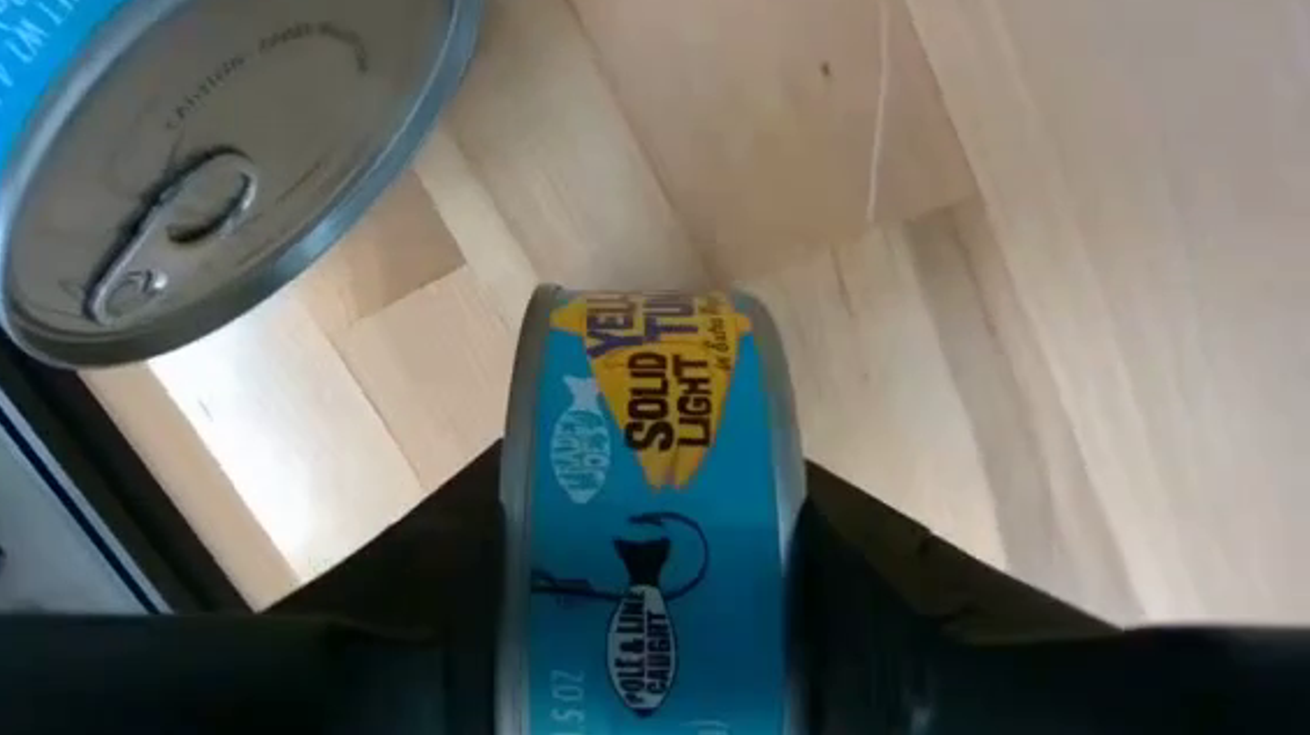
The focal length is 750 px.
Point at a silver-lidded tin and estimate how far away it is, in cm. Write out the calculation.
Pixel: (652, 464)
Edge pixels: (506, 514), (796, 514)
Apparent size = 796 - 506 = 290 px
Real size ≈ 3.1 cm
Depth = focal length × real size / apparent size = 750 × 3.1 / 290 = 8.0 cm
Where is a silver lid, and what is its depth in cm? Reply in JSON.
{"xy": [239, 110], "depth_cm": 9.4}
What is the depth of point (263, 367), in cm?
19.0
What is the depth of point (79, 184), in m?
0.08
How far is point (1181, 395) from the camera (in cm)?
11.9
